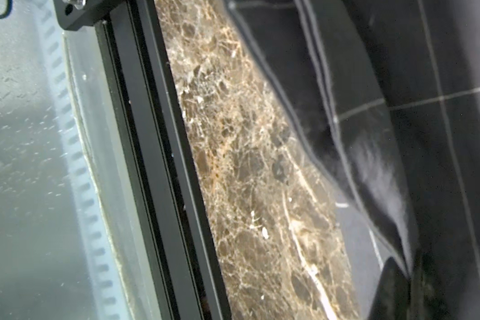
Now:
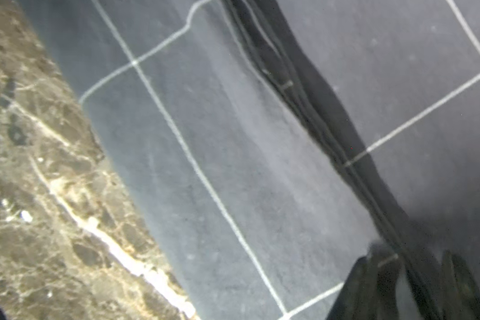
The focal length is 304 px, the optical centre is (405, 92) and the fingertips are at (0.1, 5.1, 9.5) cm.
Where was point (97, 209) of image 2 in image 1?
[321, 261]
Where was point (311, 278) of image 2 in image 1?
out of view
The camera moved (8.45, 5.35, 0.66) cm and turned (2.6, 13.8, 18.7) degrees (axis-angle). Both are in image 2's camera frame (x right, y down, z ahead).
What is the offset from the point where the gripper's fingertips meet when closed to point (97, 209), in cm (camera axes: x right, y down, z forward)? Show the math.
Same point in image 1: (321, 261)
Lens distortion: small
Corrected for the turn = (321, 261) rotated by (-2.6, -13.8, -18.7) degrees = (303, 327)
Disparity in x = 303 - 97 = 206 px
Pixels from centre = 303 - 405 = -102 px
Depth = (focal length × move right - pixels from centre × move ahead) / disparity = (304 × 8.45 - (-102) × 0.66) / 206 = (2568.8 - (-67.32)) / 206 = 2636.12 / 206 = 12.8 cm
Right of the camera ≈ -13.0 cm
Down from the camera ≈ 4.6 cm
Offset = (right, down, depth) - fingertips = (-13.0, 4.6, 12.8) - (0.1, 5.1, 9.5) = (-13.1, -0.5, 3.3) cm
Between the fingers? no
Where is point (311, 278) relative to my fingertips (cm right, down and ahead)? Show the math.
Same point in image 1: out of view, so can't triangulate
Depth by eye ≈ 10.6 cm
Right of the camera ≈ -3.3 cm
Down from the camera ≈ 6.1 cm
Offset = (right, down, depth) - fingertips = (-3.3, 6.1, 10.6) - (0.1, 5.1, 9.5) = (-3.4, 1.0, 1.1) cm
Between the fingers? maybe
